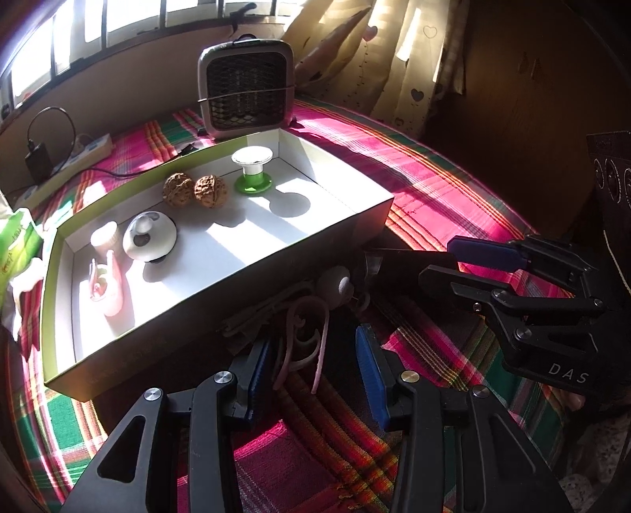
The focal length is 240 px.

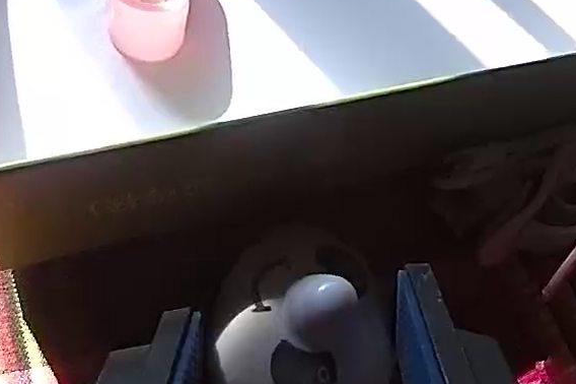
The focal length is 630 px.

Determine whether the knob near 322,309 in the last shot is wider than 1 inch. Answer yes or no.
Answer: no
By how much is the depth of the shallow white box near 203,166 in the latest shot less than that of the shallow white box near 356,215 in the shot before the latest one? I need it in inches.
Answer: 0.8 inches
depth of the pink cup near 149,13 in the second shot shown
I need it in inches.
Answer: 5.9 inches
